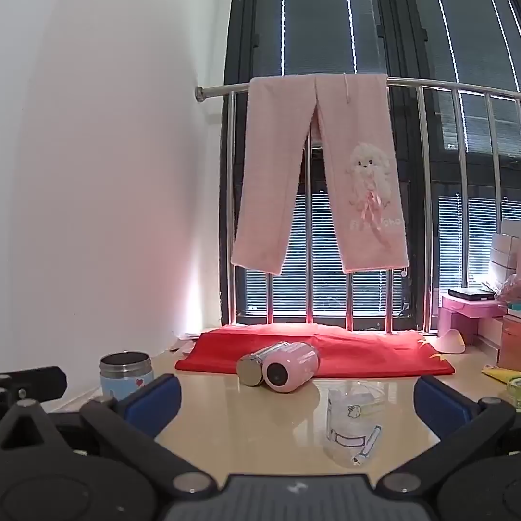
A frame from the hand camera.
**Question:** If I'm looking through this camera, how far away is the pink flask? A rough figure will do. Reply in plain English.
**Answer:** From where the picture was taken, the pink flask is about 65 centimetres away.

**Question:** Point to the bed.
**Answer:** I can't see the bed here.

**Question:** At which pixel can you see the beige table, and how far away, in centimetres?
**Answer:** 248,422, 53 centimetres

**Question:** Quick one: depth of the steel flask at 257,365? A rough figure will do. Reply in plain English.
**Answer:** The camera is separated from the steel flask at 257,365 by 69 centimetres.

